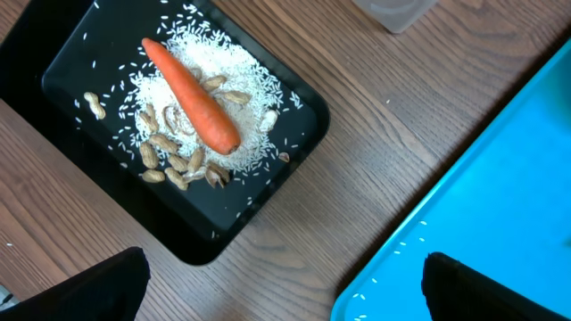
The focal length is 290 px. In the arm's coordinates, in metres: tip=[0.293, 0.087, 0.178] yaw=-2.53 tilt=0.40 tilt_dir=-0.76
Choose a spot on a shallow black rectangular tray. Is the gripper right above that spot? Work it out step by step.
Shallow black rectangular tray: pixel (250, 214)
Spot straight below the gripper: (302, 185)
Gap right in the image ≈ -0.050 m
Gap up in the image ≈ -0.029 m
Image right, in the arm's axes = (cos(yaw), sin(yaw)) = (cos(-2.53), sin(-2.53)) = (-0.819, -0.574)
Image up, in the arm's axes = (-sin(yaw), cos(yaw)) = (0.574, -0.819)
Move = gap right × image right + gap up × image up = -0.050 × (-0.819, -0.574) + (-0.029) × (0.574, -0.819) = (0.024, 0.052) m
Goal = tip + move = (0.293, 0.087) + (0.024, 0.052) = (0.317, 0.139) m
Length of the move = √(0.024² + 0.052²) = 0.057 m
Lined up (within 0.02 m)? 0.057 ≥ 0.02, so no
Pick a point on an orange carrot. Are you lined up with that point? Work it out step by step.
Orange carrot: pixel (193, 94)
Spot straight below the gripper: (302, 185)
Gap right in the image ≈ -0.092 m
Gap up in the image ≈ 0.080 m
Image right, in the arm's axes = (cos(yaw), sin(yaw)) = (cos(-2.53), sin(-2.53)) = (-0.819, -0.574)
Image up, in the arm's axes = (-sin(yaw), cos(yaw)) = (0.574, -0.819)
Move = gap right × image right + gap up × image up = -0.092 × (-0.819, -0.574) + 0.080 × (0.574, -0.819) = (0.121, -0.013) m
Goal = tip + move = (0.293, 0.087) + (0.121, -0.013) = (0.414, 0.074) m
Length of the move = √(0.121² + (-0.013)²) = 0.122 m
Lined up (within 0.02 m)? 0.122 ≥ 0.02, so no
